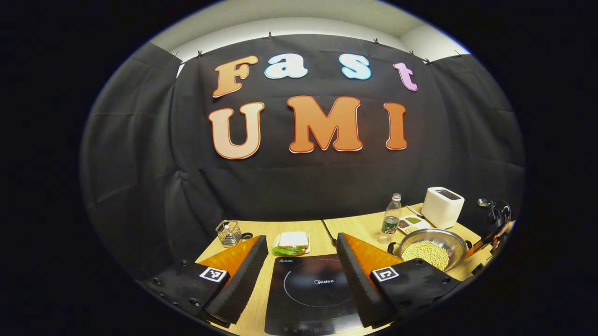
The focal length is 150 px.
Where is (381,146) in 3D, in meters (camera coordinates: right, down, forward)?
(0.464, -0.149, 0.739)

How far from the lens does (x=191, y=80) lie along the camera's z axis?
0.693 meters

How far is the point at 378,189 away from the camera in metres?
0.808

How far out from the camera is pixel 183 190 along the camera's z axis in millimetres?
678

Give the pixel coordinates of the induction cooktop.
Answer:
[308,294]

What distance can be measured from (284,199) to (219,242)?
0.438 metres

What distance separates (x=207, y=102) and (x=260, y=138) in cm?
49.0

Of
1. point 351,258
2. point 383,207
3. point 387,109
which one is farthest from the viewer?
point 383,207

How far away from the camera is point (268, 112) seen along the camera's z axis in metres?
0.724

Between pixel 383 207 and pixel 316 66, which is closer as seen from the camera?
pixel 316 66

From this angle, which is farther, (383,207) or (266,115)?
(383,207)

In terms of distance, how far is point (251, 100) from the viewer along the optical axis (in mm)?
721

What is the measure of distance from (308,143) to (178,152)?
0.789 m

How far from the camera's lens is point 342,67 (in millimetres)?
691

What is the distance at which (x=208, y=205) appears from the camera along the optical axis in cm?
79.9

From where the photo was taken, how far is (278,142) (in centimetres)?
74.2

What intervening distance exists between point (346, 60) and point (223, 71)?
84.3 centimetres

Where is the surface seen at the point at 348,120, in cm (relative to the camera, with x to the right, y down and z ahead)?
(25.7, -29.2, 71.6)
